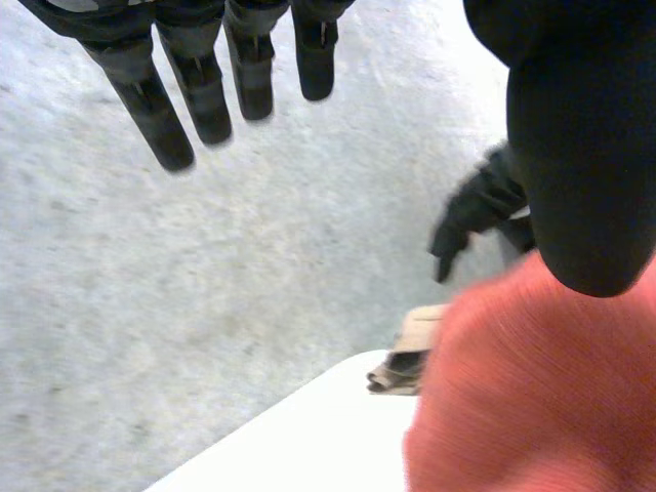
Input: Is the spot at pixel 235,475 farther from the camera than the spot at pixel 380,191? Return a boolean.
Output: false
Input: How far does the spot at pixel 421,66 lie from the point of view of this shot? Tell me briefly.
Output: About 1.486 meters.
Input: delta depth the spot at pixel 365,68 vs the spot at pixel 388,404? Tell me briefly.
Output: Close to 0.702 meters.
